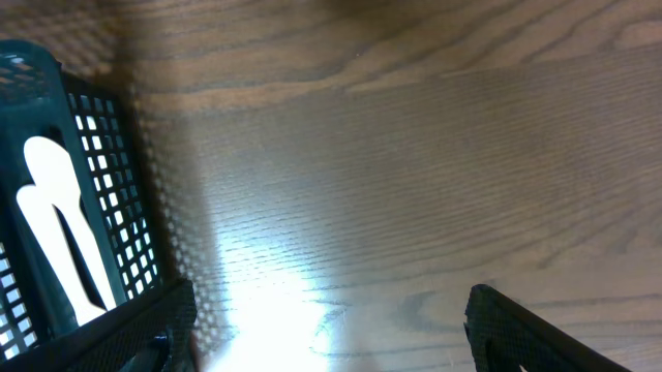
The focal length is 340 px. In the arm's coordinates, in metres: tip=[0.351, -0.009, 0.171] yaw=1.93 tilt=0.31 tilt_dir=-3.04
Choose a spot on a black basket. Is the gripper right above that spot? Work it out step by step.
Black basket: pixel (56, 107)
Going straight down, the gripper lands at: (310, 199)
Offset right in the picture ≈ -0.135 m
Offset up in the picture ≈ 0.065 m
Picture right, in the arm's axes = (cos(yaw), sin(yaw)) = (cos(1.93), sin(1.93)) = (-0.352, 0.936)
Picture up, in the arm's axes = (-sin(yaw), cos(yaw)) = (-0.936, -0.352)
Move = offset right · picture right + offset up · picture up = -0.135 · (-0.352, 0.936) + 0.065 · (-0.936, -0.352) = (-0.013, -0.149) m
New position = tip + move = (0.351, -0.009) + (-0.013, -0.149) = (0.338, -0.158) m
Length of the move = √((-0.013)² + (-0.149)²) = 0.150 m
Lined up (within 0.02 m)? 0.150 ≥ 0.02, so no
